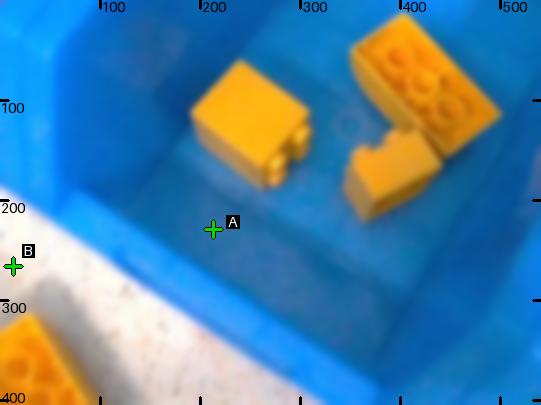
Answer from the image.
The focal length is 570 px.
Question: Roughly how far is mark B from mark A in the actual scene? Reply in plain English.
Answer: I'd say 9.1 centimetres.

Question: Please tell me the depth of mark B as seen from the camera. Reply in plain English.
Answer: It's roughly 25.0 centimetres from the lens.

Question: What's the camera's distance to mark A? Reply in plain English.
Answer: That's 25.1 centimetres.

